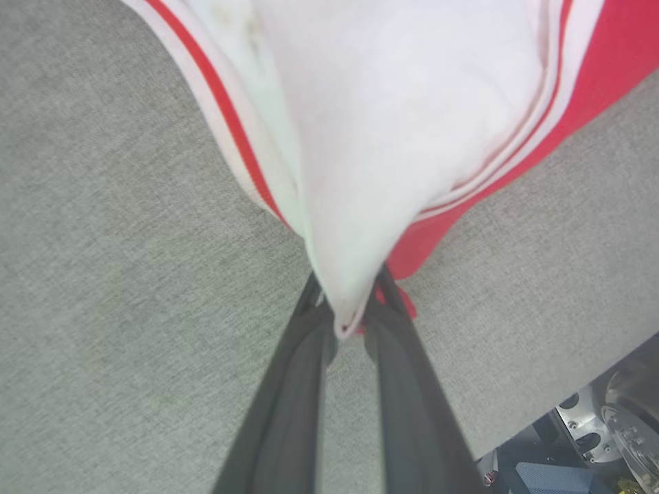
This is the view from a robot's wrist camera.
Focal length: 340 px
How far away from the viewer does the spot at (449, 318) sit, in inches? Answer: 5.8 inches
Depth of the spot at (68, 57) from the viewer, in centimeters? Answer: 13.0 centimeters
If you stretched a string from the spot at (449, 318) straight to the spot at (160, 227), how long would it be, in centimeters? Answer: 12.7 centimeters
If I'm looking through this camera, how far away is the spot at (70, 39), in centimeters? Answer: 12.9 centimeters
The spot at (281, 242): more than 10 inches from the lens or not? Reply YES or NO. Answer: NO
